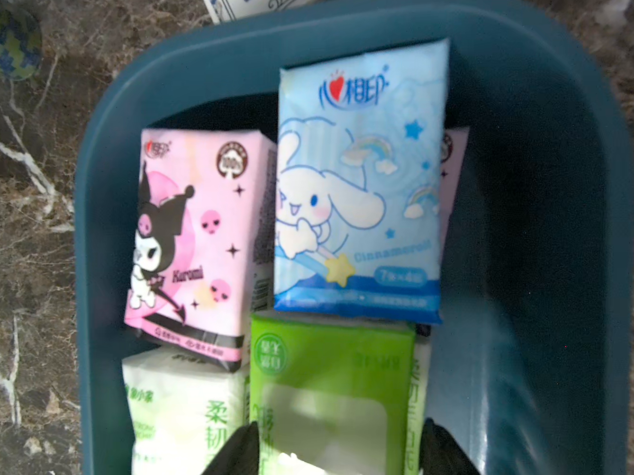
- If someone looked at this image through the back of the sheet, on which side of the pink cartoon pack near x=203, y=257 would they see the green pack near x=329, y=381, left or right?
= left
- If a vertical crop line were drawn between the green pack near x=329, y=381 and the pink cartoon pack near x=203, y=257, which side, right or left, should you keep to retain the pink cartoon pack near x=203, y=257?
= left
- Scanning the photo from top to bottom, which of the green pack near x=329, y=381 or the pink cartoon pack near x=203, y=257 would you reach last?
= the green pack
